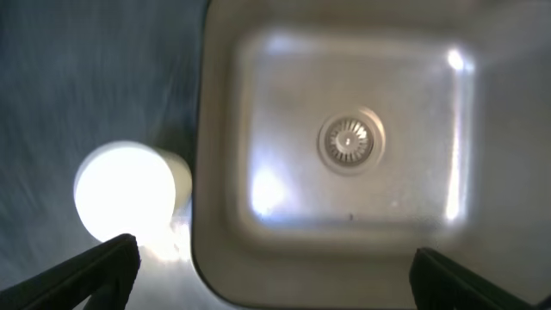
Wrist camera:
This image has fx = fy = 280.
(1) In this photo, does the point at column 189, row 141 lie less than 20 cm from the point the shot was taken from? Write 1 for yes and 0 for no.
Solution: 0
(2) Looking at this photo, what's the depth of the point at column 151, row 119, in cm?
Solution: 28.9 cm
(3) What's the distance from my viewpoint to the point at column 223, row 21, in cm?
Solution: 29.2 cm
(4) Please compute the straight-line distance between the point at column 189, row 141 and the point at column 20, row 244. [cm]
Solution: 20.7 cm
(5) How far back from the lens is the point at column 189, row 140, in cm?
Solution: 29.1 cm
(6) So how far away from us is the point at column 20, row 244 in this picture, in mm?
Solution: 292 mm
